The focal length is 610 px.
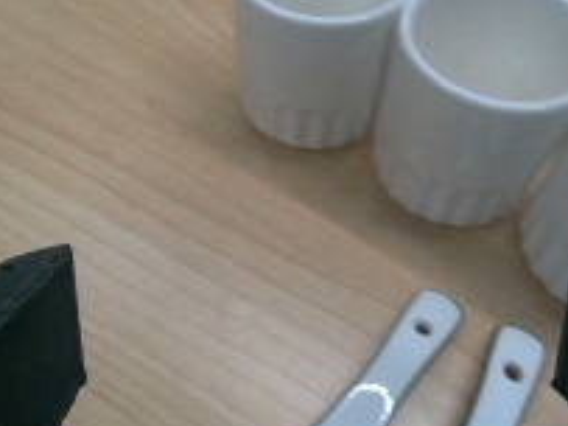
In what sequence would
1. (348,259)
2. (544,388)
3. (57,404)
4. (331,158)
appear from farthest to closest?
1. (331,158)
2. (348,259)
3. (544,388)
4. (57,404)

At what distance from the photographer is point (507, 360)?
0.195 m

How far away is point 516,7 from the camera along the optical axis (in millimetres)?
209

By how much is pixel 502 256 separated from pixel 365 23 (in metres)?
0.099

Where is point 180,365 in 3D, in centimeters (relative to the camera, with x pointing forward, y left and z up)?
(19.9, 3.5, -5.1)

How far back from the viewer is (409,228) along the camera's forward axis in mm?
232

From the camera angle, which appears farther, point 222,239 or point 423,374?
point 222,239

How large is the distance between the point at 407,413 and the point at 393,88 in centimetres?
10.5

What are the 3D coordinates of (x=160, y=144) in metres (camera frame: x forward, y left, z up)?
(0.250, 0.051, 0.028)

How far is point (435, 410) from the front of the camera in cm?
19.5

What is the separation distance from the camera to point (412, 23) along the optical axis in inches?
7.78

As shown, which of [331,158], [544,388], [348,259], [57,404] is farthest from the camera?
[331,158]

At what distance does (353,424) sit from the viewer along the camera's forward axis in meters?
0.179

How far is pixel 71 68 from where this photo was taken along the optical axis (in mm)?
272

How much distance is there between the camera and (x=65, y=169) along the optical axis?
0.793ft

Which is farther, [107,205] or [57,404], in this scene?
[107,205]

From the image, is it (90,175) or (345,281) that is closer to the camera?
(345,281)

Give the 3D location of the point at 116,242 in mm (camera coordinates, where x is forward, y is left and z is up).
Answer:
(224, 63, -11)

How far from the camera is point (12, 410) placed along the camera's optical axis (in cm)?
7.2

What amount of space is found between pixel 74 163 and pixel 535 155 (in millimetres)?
171

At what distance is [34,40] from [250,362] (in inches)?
7.28

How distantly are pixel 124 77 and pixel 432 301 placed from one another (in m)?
0.164

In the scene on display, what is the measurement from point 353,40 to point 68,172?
123 millimetres
